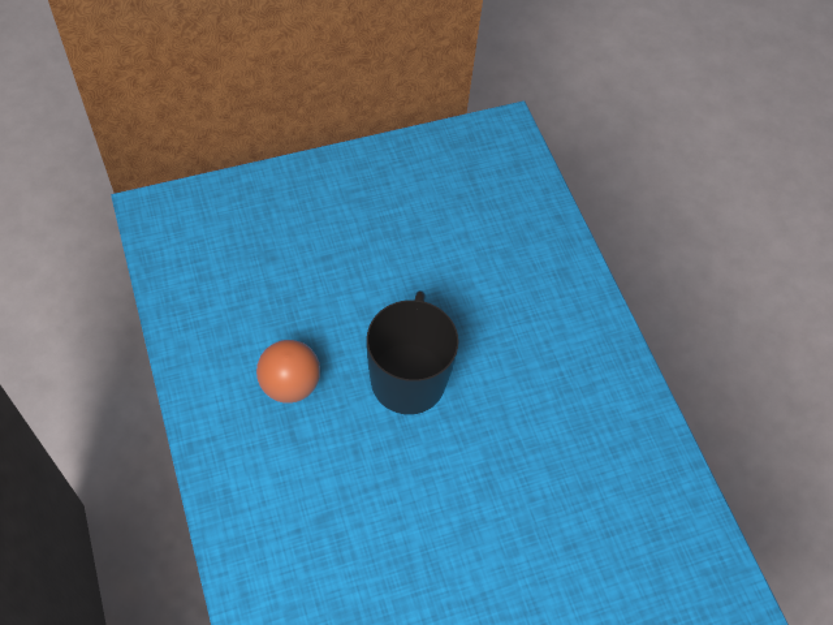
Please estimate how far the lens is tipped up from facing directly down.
30°
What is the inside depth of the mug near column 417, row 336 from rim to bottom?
85 millimeters
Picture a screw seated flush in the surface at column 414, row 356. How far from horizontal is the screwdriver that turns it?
90°
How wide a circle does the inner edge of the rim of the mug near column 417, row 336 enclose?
90 millimeters
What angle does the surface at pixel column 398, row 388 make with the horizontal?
88°
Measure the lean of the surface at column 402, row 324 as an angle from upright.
3°
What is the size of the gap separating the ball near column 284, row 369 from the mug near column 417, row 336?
50 millimeters
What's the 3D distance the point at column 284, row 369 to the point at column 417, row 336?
156 millimeters
